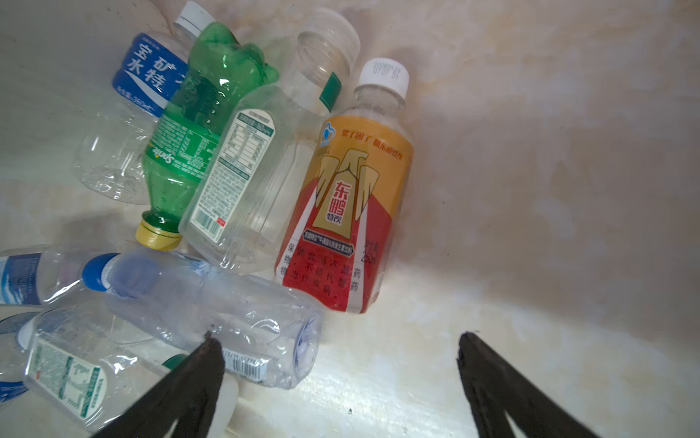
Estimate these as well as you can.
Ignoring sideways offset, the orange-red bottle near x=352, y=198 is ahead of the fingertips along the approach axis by 48 mm.
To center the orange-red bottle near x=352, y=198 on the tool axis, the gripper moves 8 mm right and 37 mm up.
